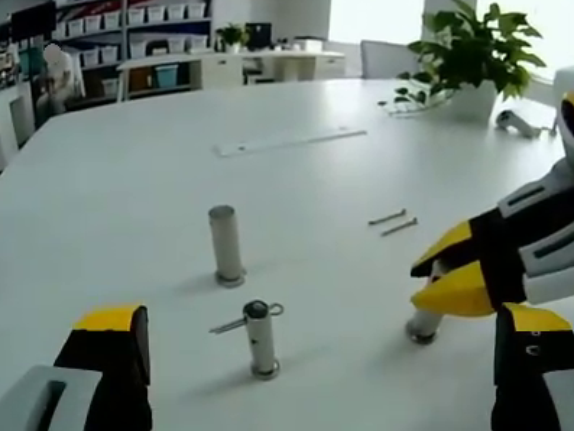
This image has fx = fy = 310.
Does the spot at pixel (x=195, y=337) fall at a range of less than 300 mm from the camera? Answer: yes
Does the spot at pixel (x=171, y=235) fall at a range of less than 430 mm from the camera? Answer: yes
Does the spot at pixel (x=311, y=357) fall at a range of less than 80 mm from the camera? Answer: no
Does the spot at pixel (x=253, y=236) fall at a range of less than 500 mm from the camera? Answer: yes
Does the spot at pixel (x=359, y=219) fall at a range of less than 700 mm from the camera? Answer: yes
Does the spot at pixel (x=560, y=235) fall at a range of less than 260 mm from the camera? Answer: yes
